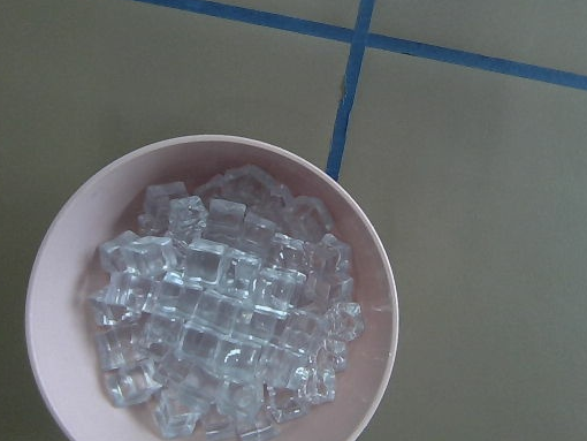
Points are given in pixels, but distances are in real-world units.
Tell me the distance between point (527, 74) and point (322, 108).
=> 14.9 centimetres
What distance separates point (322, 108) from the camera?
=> 38.1 centimetres
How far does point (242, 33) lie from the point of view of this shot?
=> 38.2 centimetres
